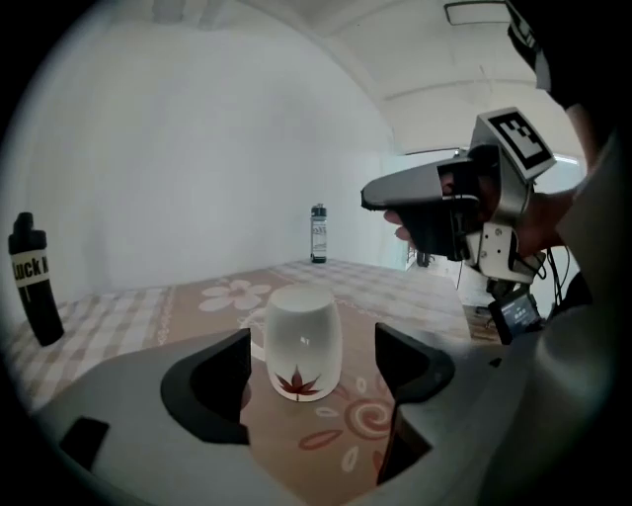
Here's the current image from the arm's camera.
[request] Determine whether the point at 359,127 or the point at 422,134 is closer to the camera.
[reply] the point at 359,127
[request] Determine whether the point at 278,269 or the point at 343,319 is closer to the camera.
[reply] the point at 343,319
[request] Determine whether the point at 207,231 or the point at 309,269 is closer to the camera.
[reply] the point at 207,231
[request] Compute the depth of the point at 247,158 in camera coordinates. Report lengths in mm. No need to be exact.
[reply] 462 millimeters
